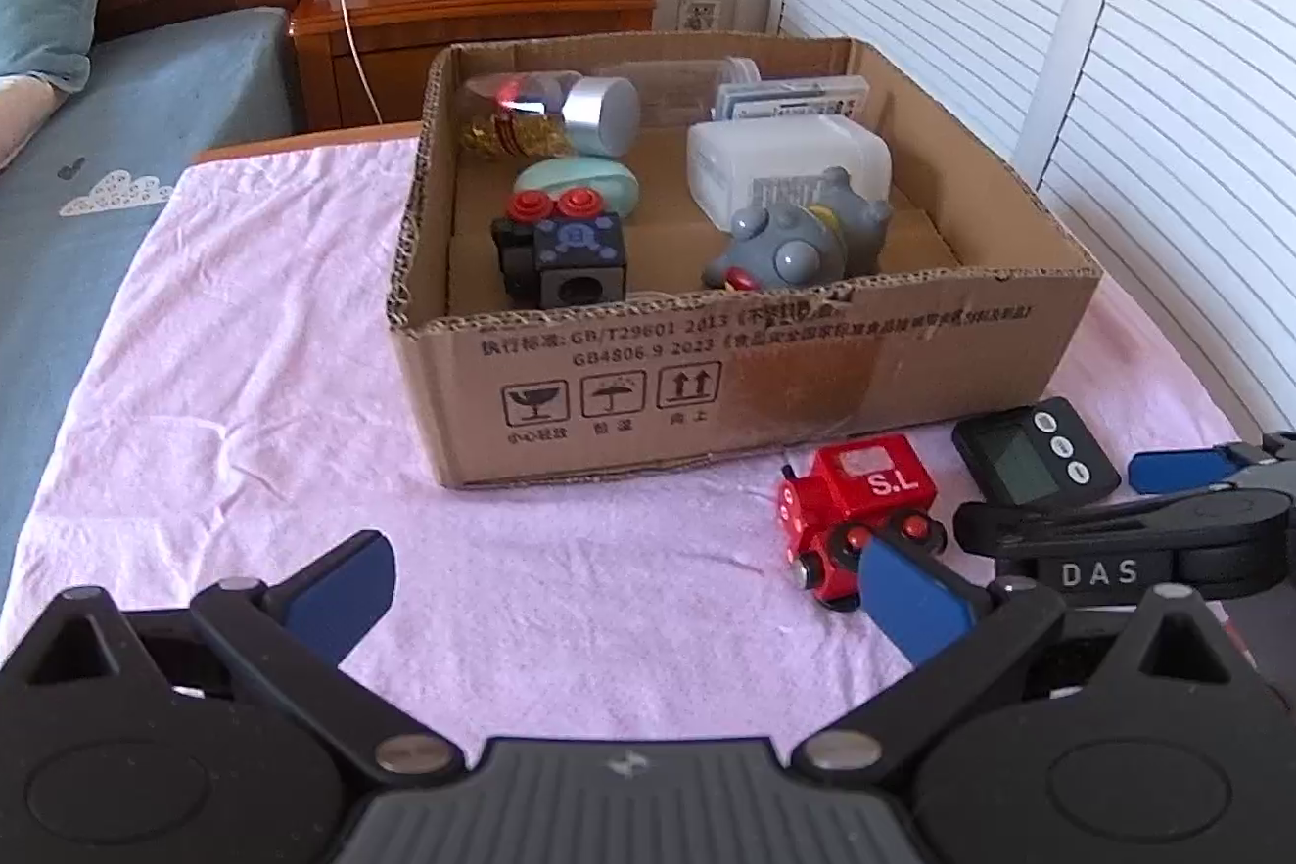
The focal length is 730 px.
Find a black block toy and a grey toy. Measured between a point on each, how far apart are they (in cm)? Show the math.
Black block toy: at (563, 249), depth ≈ 27.9 cm
Grey toy: at (829, 240), depth ≈ 27.6 cm
Offset across the image ≈ 10.4 cm
Depth offset = 27.9 - 27.6 = 0.3 cm
Straight-line distance = √(offset across the image² + depth offset²) = √(10.4² + 0.3²) = 10.4 cm
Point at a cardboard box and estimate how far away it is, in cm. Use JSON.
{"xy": [970, 311], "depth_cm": 23.0}
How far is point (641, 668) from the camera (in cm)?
20.9
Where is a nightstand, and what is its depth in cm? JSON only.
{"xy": [404, 15], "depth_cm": 80.6}
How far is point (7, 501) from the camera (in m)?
0.311
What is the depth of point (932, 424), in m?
0.282
